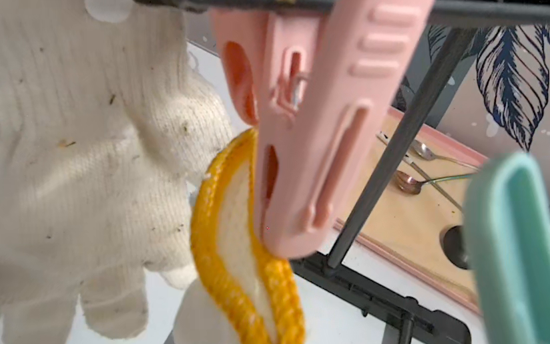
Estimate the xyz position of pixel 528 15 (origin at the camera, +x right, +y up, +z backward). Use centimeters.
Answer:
(5.0, 2.9, -8.6)

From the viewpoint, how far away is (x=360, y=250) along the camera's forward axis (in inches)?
21.41

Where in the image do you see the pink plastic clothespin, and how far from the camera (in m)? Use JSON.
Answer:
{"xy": [333, 106], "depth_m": 0.070}

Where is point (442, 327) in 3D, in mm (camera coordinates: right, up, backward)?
(171, -146, -480)

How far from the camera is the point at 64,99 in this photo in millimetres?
143

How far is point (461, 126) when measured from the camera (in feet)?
2.33

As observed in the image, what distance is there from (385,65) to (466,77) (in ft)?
2.17

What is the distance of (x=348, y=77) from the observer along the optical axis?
0.07 metres

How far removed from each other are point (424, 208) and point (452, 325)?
163 mm

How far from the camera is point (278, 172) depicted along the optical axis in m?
0.09

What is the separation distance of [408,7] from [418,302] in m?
0.50

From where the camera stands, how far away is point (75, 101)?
0.474 ft

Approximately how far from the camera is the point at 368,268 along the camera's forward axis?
53.1 centimetres

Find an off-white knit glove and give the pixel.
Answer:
(213, 246)

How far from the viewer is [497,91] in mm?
657
